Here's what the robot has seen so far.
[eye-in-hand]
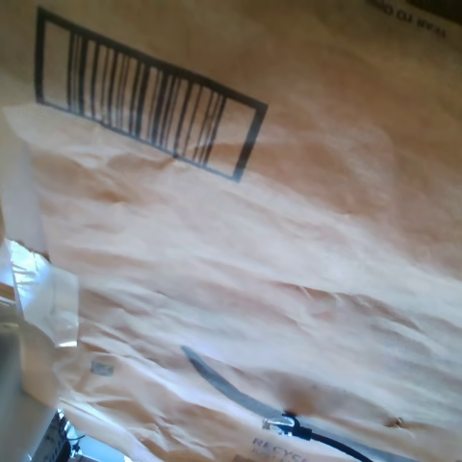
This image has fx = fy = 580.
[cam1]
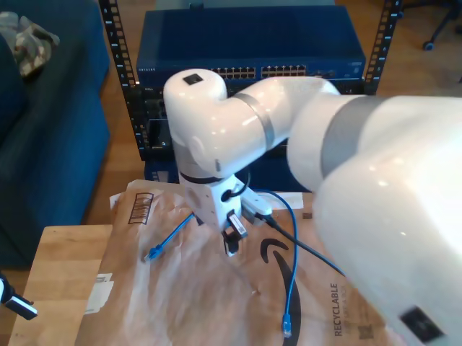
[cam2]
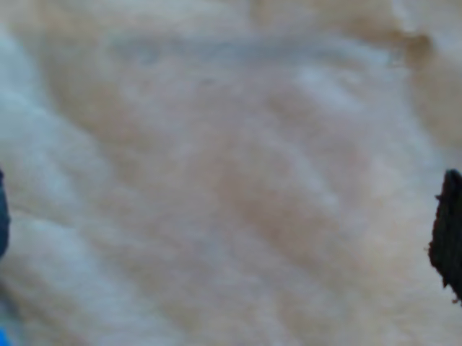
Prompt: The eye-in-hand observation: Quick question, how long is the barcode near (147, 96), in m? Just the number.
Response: 0.071

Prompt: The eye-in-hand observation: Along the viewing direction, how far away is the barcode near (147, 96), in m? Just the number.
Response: 0.178

